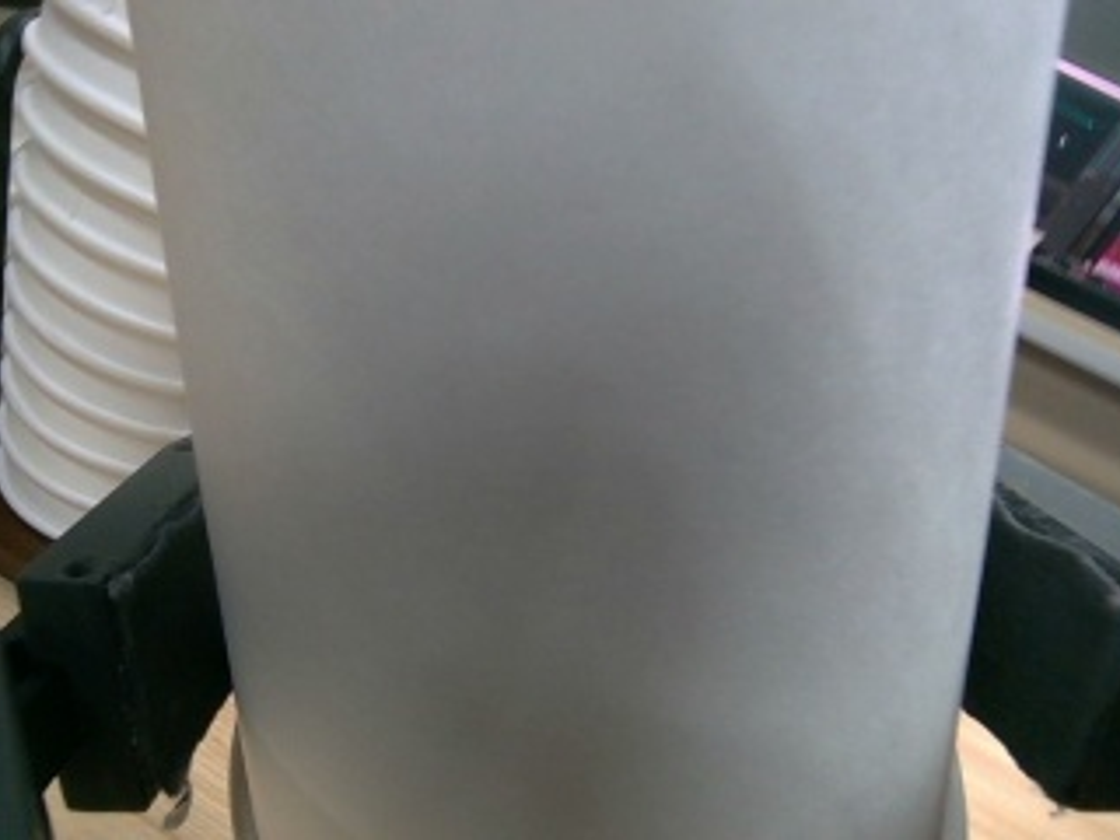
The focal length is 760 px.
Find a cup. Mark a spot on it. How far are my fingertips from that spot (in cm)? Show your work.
Where the fingertips would meet: pixel (571, 477), depth: about 11.2 cm
Cup: pixel (579, 383), depth: about 4.8 cm
Ahead = object depth - fingertip depth = 4.8 - 11.2 = -6.4 cm
Right of the fingertips: about -0.5 cm
Down from the fingertips: about -1.1 cm
Total distance = sqrt(ahead^2 + right^2 + down^2) = sqrt((-6.4)^2 + (-0.5)^2 + (-1.1)^2) = 6.5 cm
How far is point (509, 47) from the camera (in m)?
0.042
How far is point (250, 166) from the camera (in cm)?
4.9
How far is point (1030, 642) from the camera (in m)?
0.072
